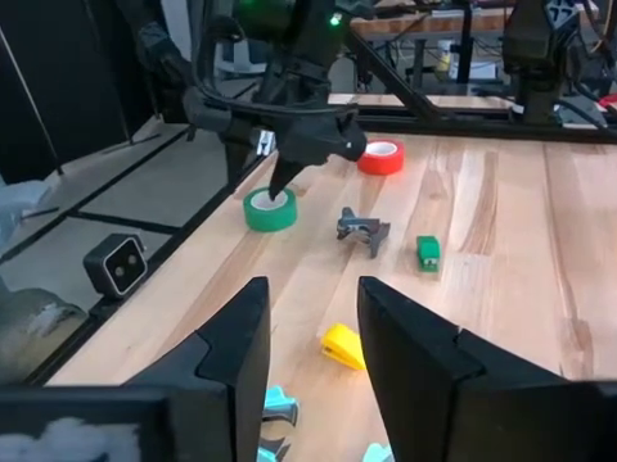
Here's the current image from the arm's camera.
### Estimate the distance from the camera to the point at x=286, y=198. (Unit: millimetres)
Roughly 479 millimetres from the viewpoint.

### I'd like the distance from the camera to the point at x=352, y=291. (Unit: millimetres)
Approximately 380 millimetres.

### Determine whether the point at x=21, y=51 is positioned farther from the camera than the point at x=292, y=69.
yep

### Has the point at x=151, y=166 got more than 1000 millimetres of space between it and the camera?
yep

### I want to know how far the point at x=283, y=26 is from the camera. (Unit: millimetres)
I'd estimate 341 millimetres.

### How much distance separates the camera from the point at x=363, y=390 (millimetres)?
About 297 millimetres.

